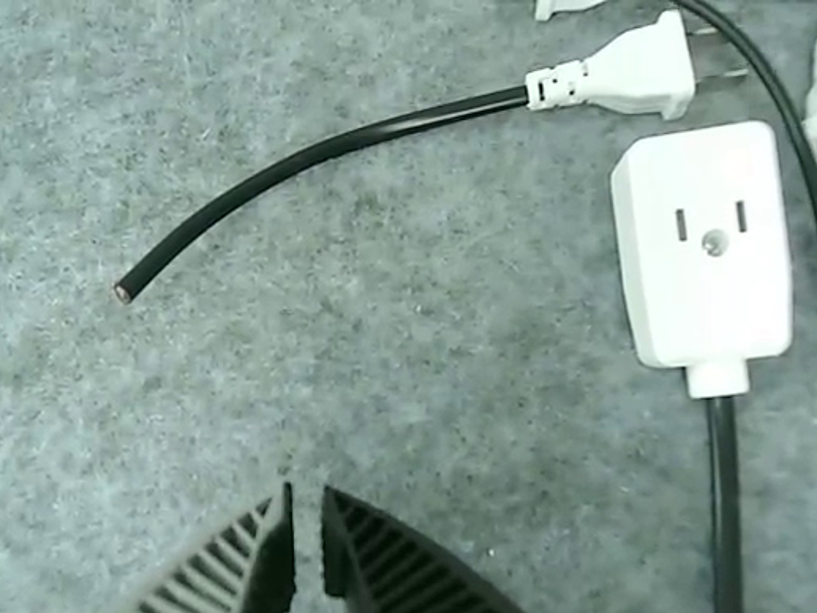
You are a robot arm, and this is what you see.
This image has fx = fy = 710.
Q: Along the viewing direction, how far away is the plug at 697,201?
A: About 15.2 centimeters.
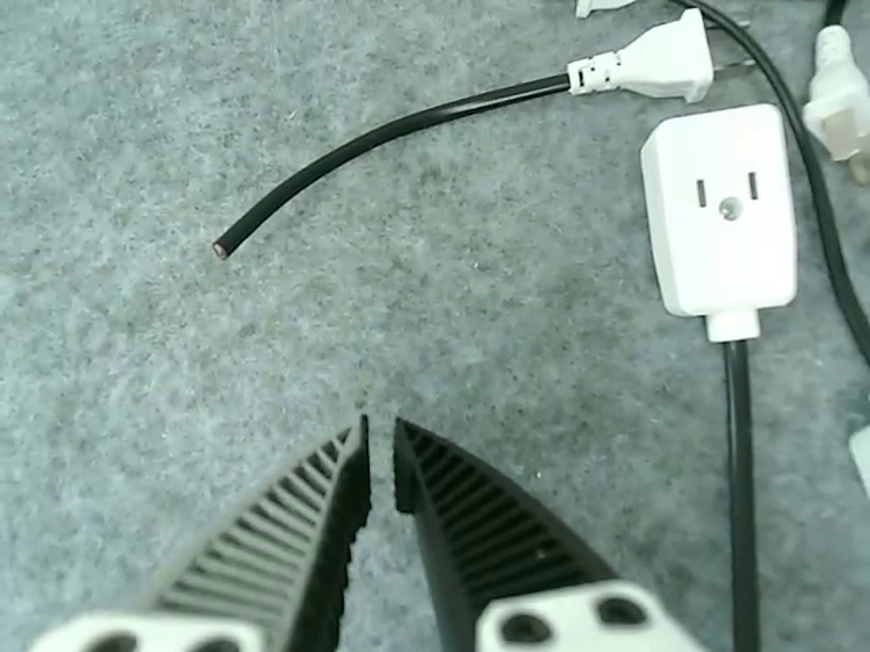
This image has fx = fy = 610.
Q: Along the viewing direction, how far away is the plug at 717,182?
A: About 15.2 centimeters.
